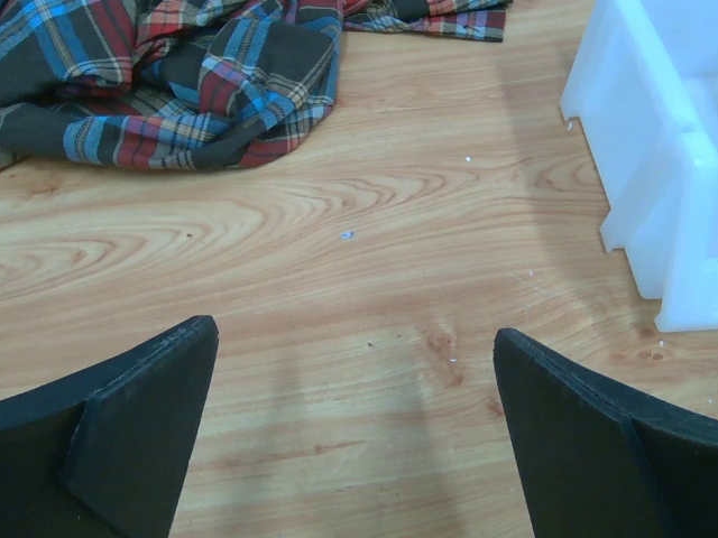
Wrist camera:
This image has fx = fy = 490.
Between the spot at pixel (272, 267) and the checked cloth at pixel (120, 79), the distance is 142 mm.
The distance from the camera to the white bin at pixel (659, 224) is 194 mm.
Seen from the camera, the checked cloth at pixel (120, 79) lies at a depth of 273 mm.
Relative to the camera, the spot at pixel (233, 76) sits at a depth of 289 mm.
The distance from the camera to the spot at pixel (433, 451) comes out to 198 mm.
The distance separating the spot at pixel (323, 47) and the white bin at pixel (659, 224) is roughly 214 mm.
